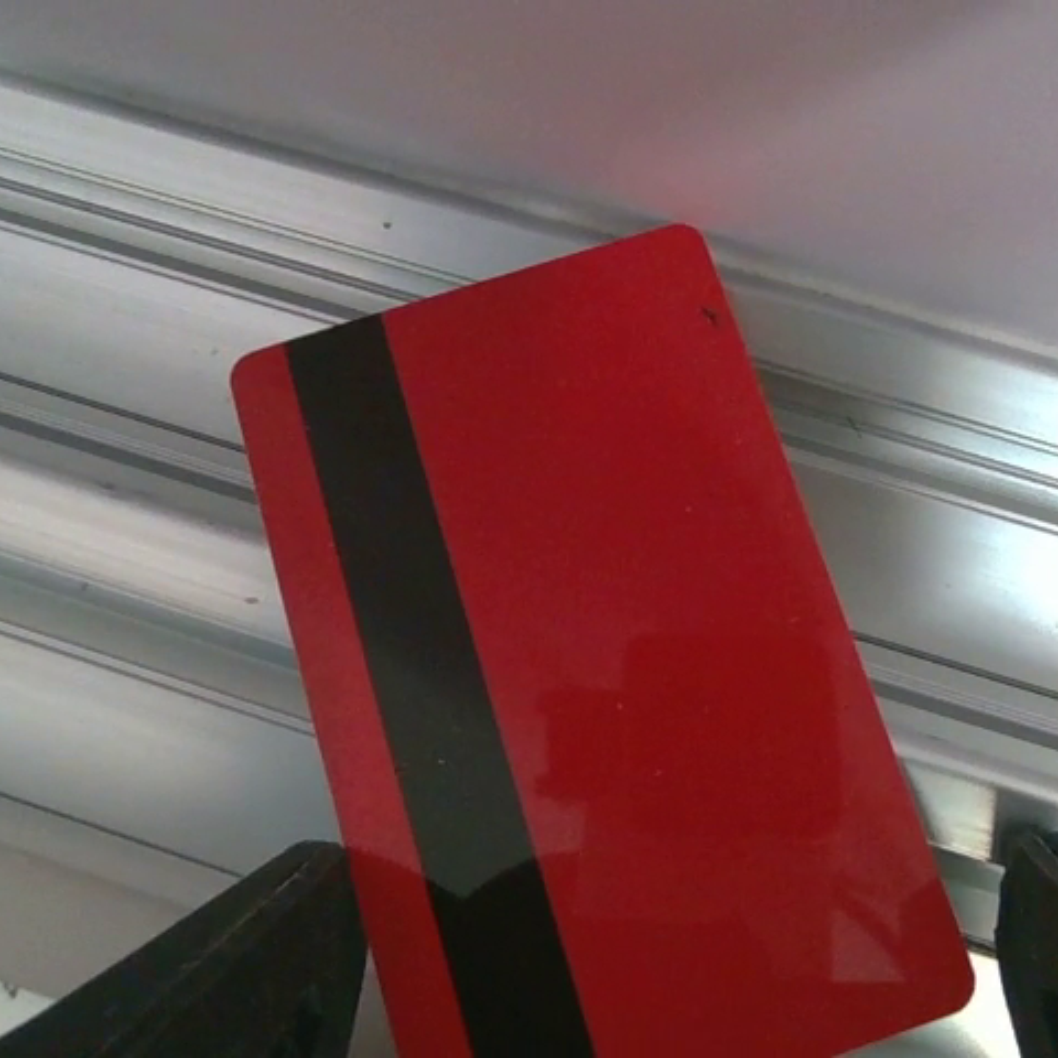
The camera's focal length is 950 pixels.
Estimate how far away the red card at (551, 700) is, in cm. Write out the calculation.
True span ≈ 5.1 cm
Endpoints: (327, 769), (842, 612)
Apparent span = √((842 - 327)² + (769 - 612)²) = 538 px
Distance from the camera = focal length × true span / apparent span = 950 × 5.1 / 538 = 9.0 cm
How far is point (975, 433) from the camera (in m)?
0.12
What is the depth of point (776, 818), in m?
0.09
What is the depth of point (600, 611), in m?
0.09
